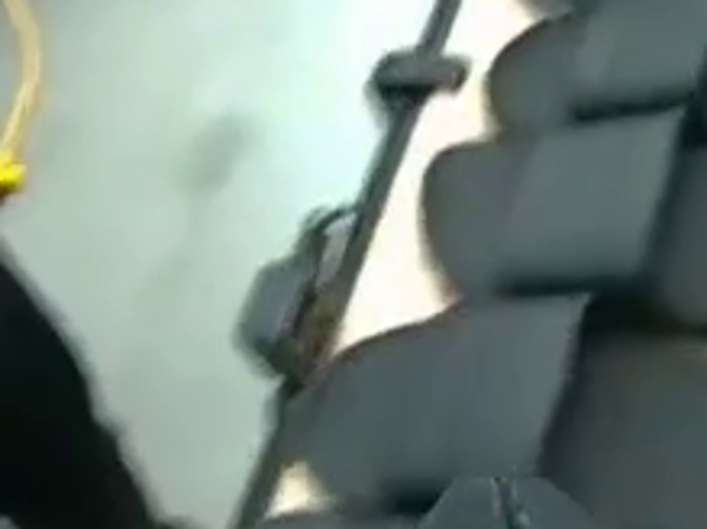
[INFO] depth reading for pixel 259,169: 6.1 ft
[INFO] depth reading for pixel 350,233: 1.9 ft
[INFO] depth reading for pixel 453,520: 0.3 ft
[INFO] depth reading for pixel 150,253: 6.1 ft
